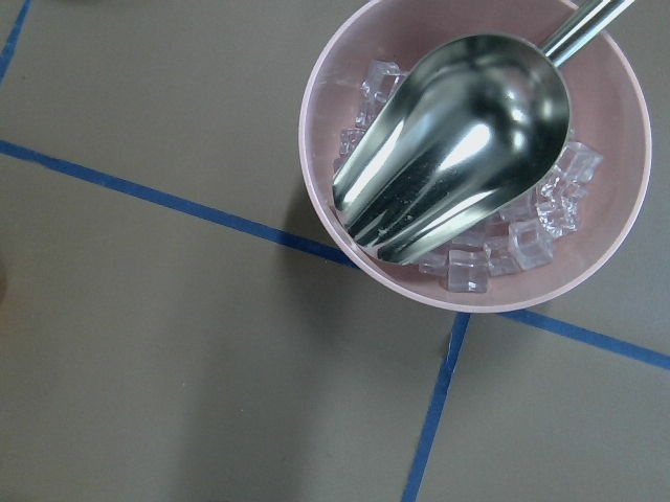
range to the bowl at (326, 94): 30 cm.
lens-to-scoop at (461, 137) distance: 29 cm.
